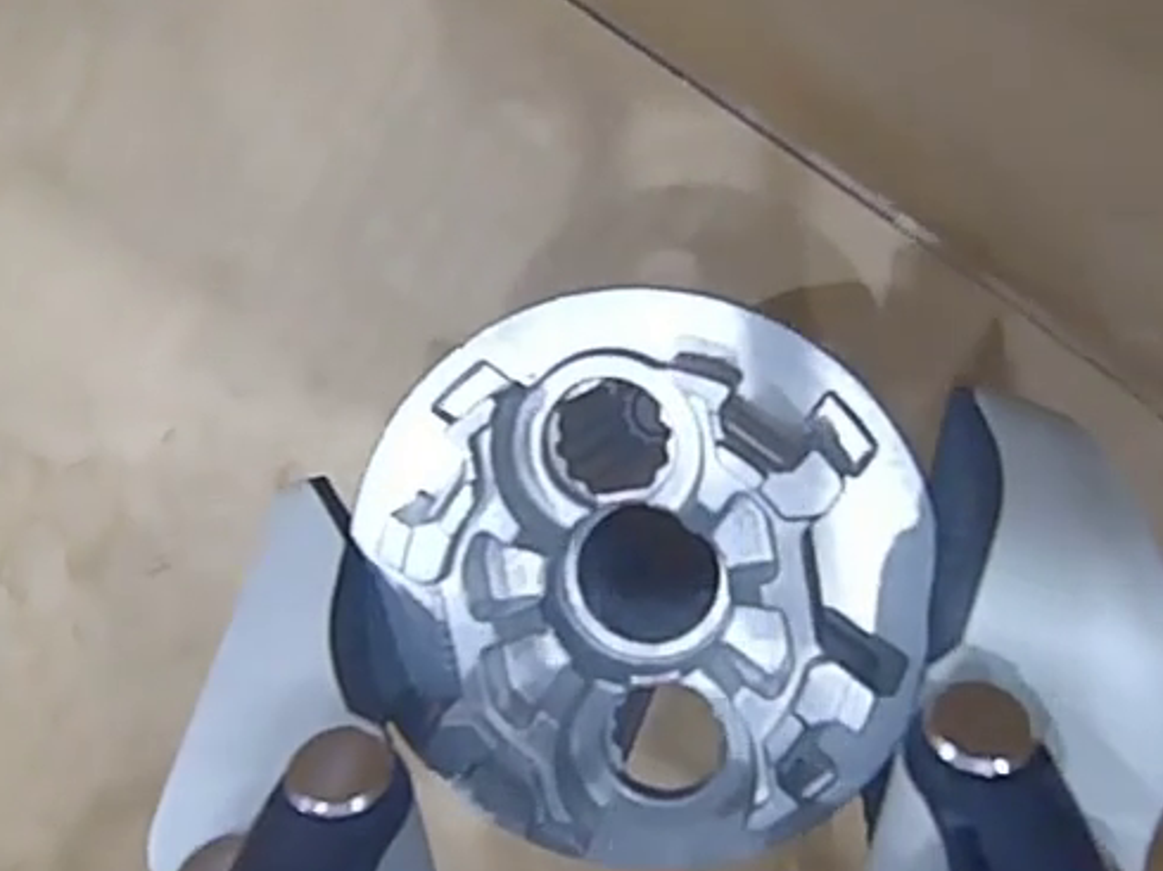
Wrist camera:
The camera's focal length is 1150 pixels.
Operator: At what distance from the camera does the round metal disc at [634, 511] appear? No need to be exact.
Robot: 0.11 m
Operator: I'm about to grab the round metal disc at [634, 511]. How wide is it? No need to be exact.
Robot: 0.05 m
